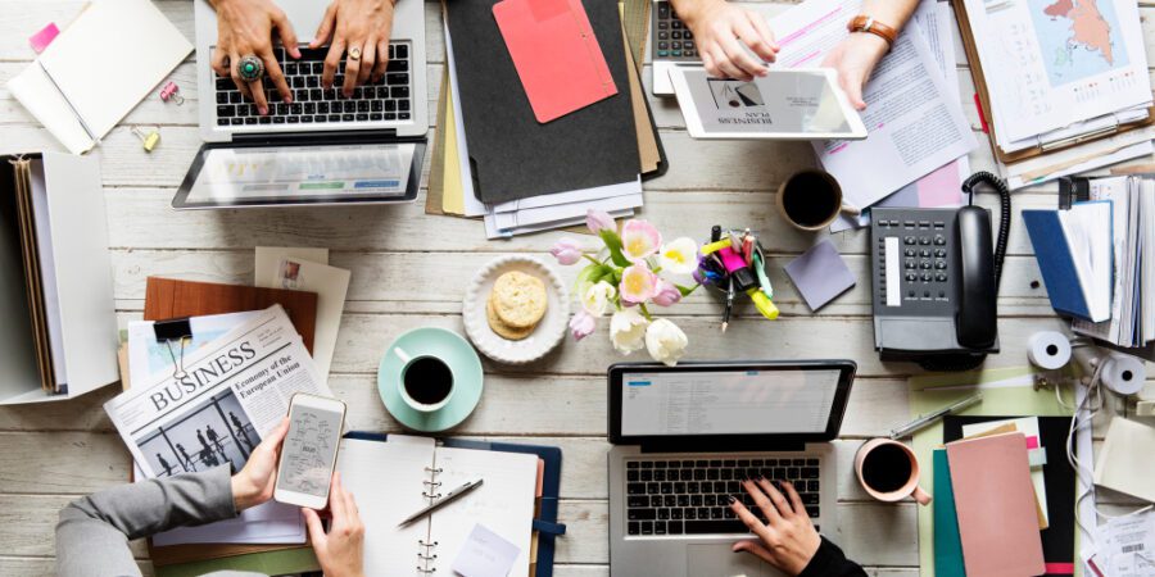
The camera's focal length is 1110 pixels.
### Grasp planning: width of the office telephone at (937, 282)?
approx. 17 cm

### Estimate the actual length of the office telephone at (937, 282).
approx. 26 cm

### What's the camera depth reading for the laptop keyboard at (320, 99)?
approx. 145 cm

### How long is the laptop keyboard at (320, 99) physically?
approx. 26 cm

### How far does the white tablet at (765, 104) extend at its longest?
approx. 23 cm

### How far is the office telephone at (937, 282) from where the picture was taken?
approx. 147 cm

